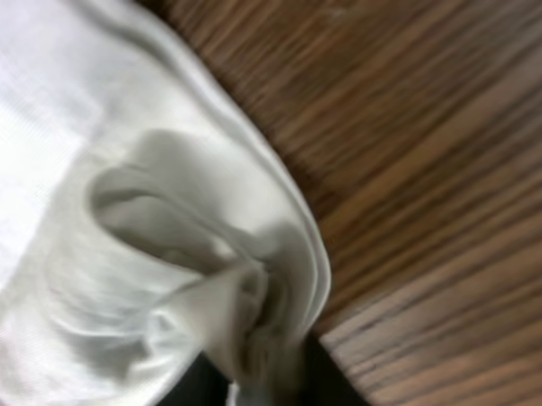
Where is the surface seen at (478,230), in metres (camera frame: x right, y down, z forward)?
(0.041, 0.006, 0.074)

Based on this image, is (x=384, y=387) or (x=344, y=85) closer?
(x=344, y=85)

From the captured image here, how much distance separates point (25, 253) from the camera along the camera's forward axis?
96 millimetres

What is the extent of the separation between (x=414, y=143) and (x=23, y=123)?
0.079 meters

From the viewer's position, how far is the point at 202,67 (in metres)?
0.066

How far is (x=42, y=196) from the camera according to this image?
0.085 metres

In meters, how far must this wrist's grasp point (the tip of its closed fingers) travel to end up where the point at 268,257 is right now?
0.026

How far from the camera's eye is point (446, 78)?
0.200 feet

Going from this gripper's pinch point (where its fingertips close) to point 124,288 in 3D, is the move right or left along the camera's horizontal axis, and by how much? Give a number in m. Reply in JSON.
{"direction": "left", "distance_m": 0.031}

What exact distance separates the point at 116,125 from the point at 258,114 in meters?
0.029

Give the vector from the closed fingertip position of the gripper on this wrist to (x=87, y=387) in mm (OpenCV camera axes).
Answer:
(-48, 16, 4)

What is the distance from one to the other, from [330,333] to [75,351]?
6.5 cm

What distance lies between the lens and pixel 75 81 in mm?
69

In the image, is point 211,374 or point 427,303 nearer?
point 211,374

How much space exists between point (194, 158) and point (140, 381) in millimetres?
64

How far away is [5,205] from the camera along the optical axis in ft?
0.293

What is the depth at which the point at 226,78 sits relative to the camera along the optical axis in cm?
6.7

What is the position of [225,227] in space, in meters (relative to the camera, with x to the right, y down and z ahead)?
(-0.010, 0.005, 0.080)

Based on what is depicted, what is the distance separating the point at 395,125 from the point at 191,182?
42 mm

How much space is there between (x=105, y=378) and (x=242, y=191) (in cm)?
6.5

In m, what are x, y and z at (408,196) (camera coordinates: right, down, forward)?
(0.027, -0.001, 0.072)

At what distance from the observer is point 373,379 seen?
0.100 metres

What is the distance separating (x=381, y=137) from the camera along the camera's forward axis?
6.8cm

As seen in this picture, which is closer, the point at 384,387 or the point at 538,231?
the point at 538,231
